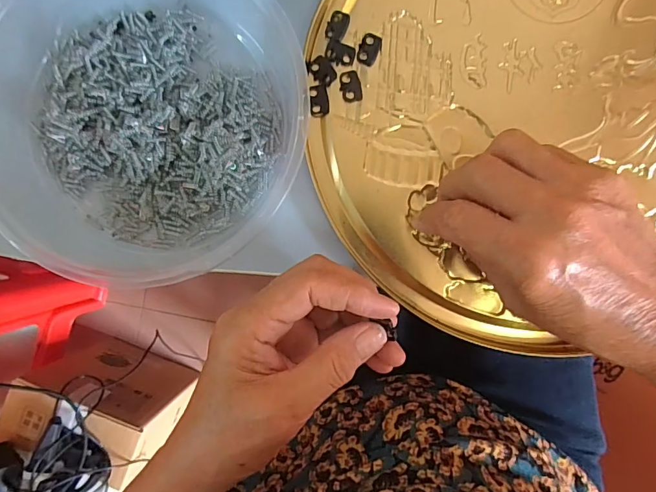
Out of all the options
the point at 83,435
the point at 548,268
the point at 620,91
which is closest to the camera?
the point at 548,268

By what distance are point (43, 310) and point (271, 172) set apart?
0.816 m

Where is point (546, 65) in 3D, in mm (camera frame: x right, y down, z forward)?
(136, -112, 268)

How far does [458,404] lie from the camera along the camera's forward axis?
1.102ft

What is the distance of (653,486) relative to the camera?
1.757 ft

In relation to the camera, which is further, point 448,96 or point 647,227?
point 448,96

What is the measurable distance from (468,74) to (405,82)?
0.039m

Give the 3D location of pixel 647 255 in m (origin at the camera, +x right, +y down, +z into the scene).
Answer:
(0.147, 0.004, 0.199)

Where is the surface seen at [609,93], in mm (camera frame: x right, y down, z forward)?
(172, -93, 263)

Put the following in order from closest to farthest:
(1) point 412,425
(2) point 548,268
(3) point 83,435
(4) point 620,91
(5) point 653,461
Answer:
(2) point 548,268, (4) point 620,91, (1) point 412,425, (5) point 653,461, (3) point 83,435

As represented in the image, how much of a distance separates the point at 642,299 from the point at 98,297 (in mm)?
1025

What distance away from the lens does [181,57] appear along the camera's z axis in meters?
0.271

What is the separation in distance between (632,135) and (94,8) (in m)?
0.343

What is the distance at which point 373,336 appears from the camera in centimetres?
22.3

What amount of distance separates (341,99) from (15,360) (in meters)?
1.265

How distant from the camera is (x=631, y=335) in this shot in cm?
19.5

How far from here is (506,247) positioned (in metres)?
0.200

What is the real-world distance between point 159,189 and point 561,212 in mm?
222

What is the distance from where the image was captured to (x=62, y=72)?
263 mm

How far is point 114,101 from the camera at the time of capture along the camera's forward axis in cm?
26.1

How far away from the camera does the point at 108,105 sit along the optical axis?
261mm

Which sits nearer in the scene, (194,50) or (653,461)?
(194,50)

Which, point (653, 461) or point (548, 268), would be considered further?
point (653, 461)
